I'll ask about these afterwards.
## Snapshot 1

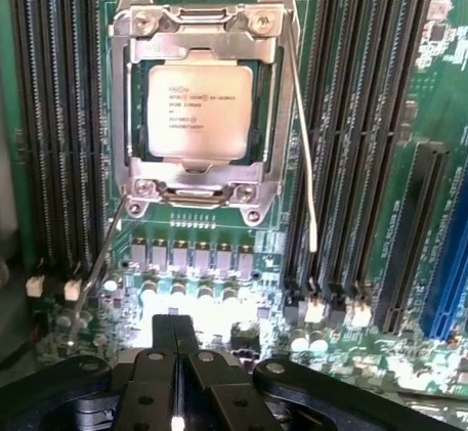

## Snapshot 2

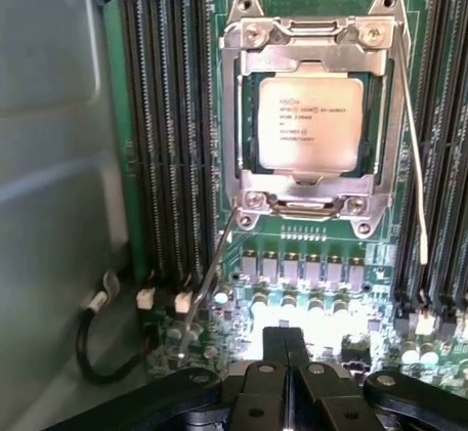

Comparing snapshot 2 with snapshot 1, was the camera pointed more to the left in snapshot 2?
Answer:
Yes.
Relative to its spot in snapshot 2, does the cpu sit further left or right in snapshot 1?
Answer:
Left.
